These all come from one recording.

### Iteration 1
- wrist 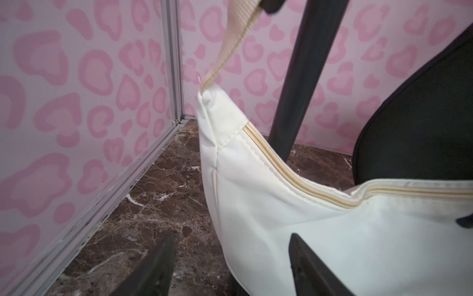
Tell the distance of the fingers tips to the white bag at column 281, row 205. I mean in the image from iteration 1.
4.5 centimetres.

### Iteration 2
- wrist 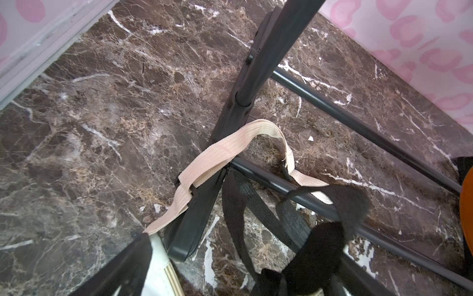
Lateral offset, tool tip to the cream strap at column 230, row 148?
Left: 0.1 centimetres.

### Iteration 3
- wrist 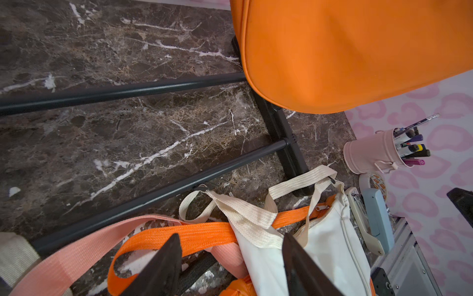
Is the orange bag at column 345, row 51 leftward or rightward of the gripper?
Right.
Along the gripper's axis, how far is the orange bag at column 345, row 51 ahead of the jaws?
13.0 centimetres.
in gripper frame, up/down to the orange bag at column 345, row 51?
Up: 9.4 centimetres.
